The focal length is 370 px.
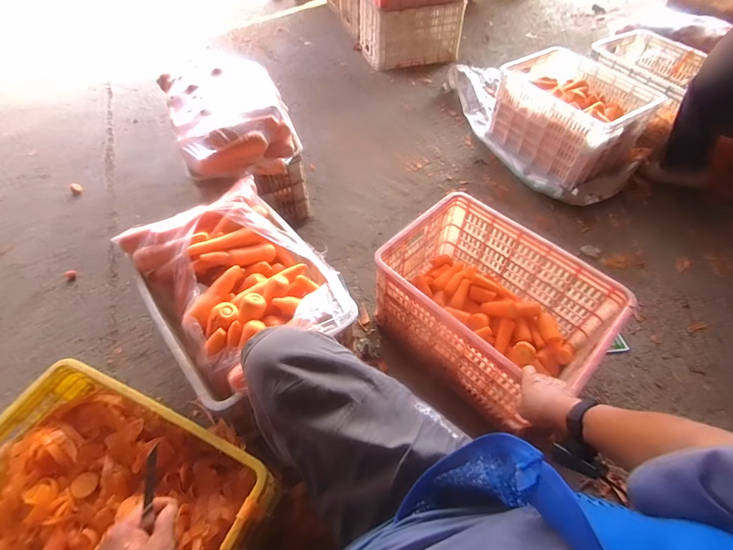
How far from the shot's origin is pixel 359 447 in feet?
1.465

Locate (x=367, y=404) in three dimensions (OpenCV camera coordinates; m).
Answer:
(0.001, 0.167, 0.474)

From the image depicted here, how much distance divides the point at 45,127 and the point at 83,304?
1049 mm

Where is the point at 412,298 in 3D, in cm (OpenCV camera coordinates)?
(10.6, 5.5, 86.0)

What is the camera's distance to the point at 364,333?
3.407ft

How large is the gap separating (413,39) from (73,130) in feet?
5.516

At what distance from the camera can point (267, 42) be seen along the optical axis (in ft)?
7.057

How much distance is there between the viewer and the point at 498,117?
1536 millimetres

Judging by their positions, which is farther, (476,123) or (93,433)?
(476,123)

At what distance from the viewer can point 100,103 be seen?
1758mm

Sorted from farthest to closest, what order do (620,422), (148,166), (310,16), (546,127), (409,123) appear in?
(310,16) → (409,123) → (148,166) → (546,127) → (620,422)

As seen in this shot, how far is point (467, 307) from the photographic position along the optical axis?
3.432 ft

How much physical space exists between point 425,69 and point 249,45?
3.397ft

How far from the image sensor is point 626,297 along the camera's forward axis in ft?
2.685

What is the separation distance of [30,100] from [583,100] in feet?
7.940

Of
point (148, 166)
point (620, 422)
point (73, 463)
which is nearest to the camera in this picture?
point (620, 422)

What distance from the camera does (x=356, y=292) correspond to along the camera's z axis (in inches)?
45.37

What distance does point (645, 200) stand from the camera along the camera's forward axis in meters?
1.477

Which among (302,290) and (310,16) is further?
(310,16)

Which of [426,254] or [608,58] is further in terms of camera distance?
[608,58]

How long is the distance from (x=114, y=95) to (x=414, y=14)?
153.1 centimetres

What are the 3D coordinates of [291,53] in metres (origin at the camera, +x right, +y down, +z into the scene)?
(-0.420, -1.236, 2.068)

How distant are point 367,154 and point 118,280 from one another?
1040 mm
